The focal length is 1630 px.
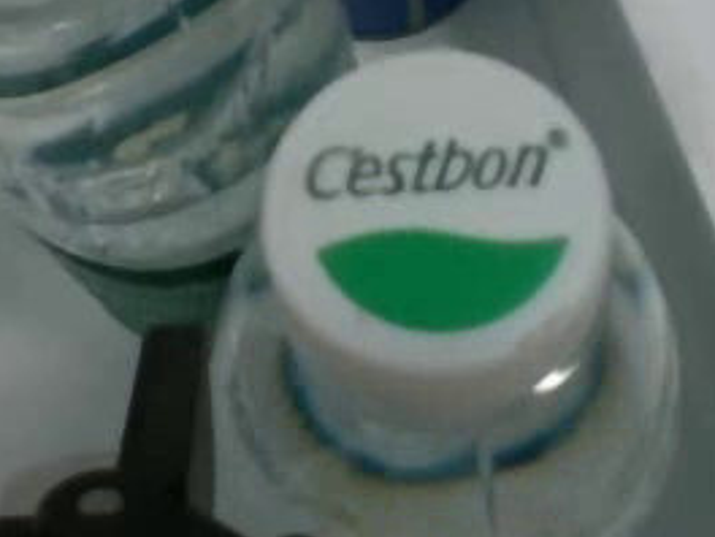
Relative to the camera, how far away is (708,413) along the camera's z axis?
29.9 cm

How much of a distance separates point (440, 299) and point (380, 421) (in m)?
0.02

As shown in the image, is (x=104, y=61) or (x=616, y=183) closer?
(x=104, y=61)

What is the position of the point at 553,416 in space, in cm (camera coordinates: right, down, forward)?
(2.0, 1.5, 17.0)

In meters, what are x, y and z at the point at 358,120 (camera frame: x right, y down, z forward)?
(0.000, -0.014, 0.157)

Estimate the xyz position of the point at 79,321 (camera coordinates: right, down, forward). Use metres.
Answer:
(-0.057, 0.011, 0.337)

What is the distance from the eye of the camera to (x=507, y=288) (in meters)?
0.15

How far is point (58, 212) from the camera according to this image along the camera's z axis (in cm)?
22.5

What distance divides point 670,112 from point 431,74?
11.5cm

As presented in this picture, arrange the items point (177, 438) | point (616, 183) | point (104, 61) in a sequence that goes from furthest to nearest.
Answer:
point (616, 183) → point (104, 61) → point (177, 438)

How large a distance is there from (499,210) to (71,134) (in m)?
0.07

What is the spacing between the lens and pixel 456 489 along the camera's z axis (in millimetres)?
176

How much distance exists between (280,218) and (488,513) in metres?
0.04

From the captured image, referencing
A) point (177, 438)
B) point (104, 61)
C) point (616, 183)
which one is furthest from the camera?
point (616, 183)

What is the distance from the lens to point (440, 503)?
17.7 centimetres

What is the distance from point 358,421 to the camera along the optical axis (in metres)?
0.17

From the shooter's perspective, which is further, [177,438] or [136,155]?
[136,155]

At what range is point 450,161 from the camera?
0.15 m

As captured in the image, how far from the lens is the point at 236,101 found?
211 mm

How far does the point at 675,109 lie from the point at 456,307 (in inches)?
4.93

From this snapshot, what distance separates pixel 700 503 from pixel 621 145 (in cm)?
6.8

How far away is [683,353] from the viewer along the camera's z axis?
30.2cm
